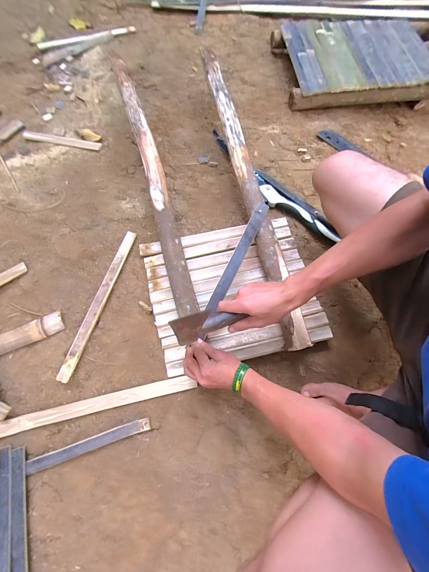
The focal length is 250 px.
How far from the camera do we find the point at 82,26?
1.156 m

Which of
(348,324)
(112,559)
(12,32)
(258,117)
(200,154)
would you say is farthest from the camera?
(12,32)

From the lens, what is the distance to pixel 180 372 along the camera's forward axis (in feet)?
1.927

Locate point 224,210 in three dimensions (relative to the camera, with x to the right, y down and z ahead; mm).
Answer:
(29, -226, 755)

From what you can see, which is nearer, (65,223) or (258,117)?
(65,223)

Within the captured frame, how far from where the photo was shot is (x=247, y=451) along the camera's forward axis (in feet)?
1.764

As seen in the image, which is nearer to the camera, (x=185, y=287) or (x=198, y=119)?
(x=185, y=287)

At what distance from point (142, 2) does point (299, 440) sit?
1.951m

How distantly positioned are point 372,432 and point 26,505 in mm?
650

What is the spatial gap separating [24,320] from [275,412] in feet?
2.043

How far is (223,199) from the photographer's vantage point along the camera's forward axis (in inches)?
30.36

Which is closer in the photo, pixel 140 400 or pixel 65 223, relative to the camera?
pixel 140 400

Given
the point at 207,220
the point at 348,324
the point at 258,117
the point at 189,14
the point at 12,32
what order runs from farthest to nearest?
1. the point at 189,14
2. the point at 12,32
3. the point at 258,117
4. the point at 207,220
5. the point at 348,324

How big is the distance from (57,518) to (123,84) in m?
1.065

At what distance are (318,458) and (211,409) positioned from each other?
0.300m

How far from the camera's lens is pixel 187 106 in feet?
2.971

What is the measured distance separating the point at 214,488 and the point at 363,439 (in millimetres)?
367

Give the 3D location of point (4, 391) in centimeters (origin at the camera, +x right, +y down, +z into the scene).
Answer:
(-47.9, 24.2, 58.0)

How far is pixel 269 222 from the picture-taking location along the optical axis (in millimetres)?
635

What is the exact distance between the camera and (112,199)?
29.68 inches

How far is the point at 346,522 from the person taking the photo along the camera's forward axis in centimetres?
28.5

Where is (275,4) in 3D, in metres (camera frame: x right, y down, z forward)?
(0.302, -1.400, 1.262)

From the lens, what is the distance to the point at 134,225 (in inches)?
28.23
